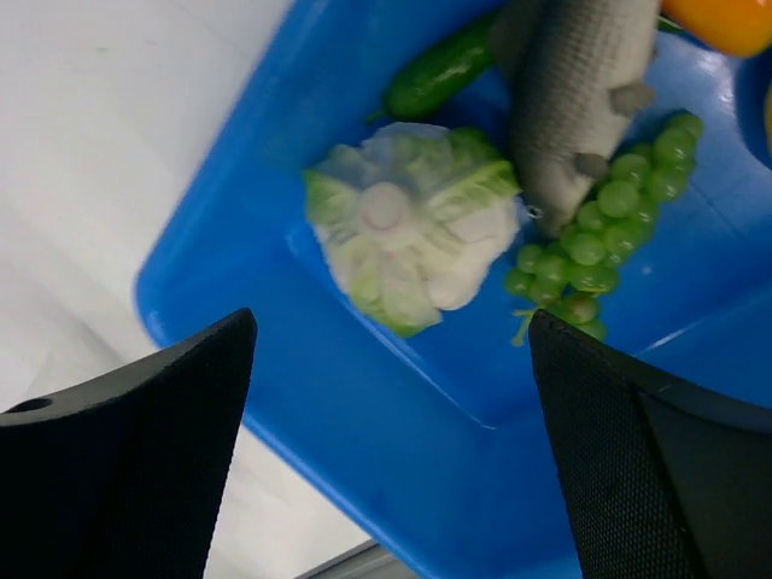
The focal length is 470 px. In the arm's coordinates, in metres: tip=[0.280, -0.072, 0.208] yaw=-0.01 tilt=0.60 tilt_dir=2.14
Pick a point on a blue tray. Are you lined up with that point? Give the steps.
Blue tray: at (362, 446)
Spot straight below the gripper: (453, 234)
Offset right in the image ≈ -0.055 m
Offset up in the image ≈ -0.164 m
Image right, in the arm's axes = (cos(yaw), sin(yaw)) = (cos(-0.01), sin(-0.01)) = (1.000, -0.010)
Image up, in the arm's axes = (-sin(yaw), cos(yaw)) = (0.010, 1.000)
Move = offset right × image right + offset up × image up = -0.055 × (1.000, -0.010) + (-0.164) × (0.010, 1.000) = (-0.057, -0.163) m
Target = tip + move = (0.280, -0.072) + (-0.057, -0.163) = (0.223, -0.235) m
Length of the move = √((-0.057)² + (-0.163)²) = 0.173 m
Lined up (within 0.02 m)? 0.173 ≥ 0.02, so no
